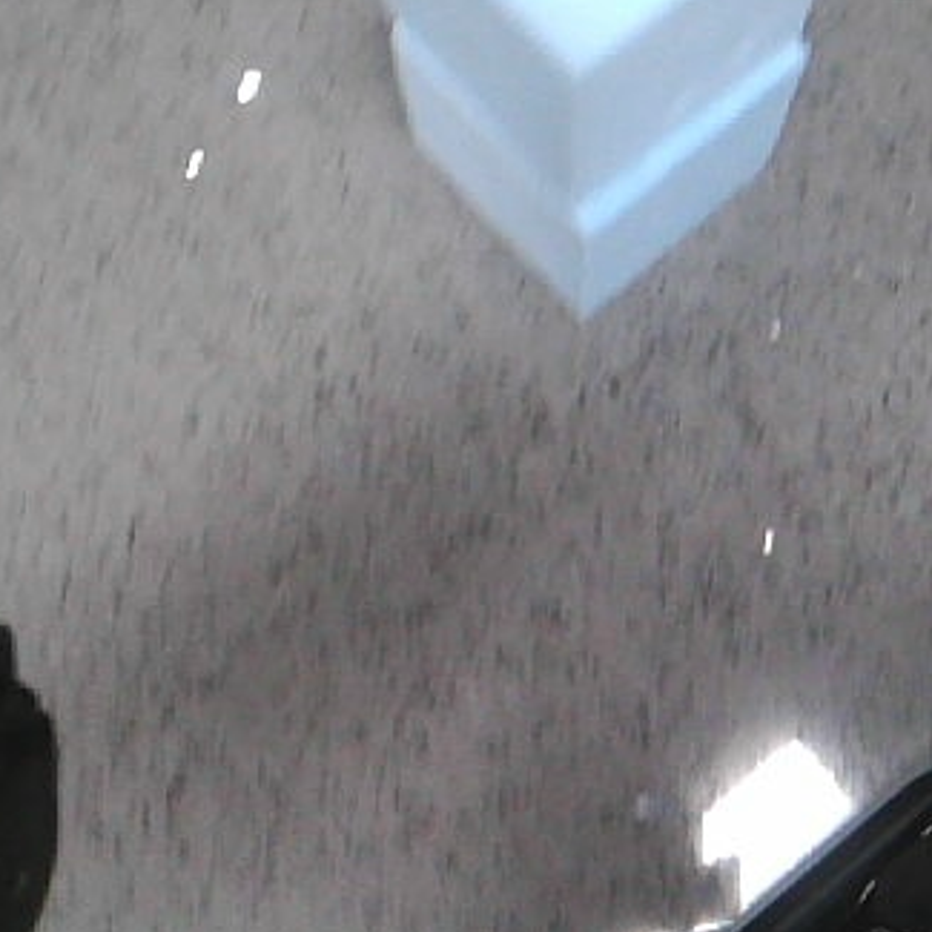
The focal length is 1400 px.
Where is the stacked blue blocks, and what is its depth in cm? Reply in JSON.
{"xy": [597, 35], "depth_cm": 21.6}
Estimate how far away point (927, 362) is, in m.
0.325
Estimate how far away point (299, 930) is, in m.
0.298
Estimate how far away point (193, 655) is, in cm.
31.1
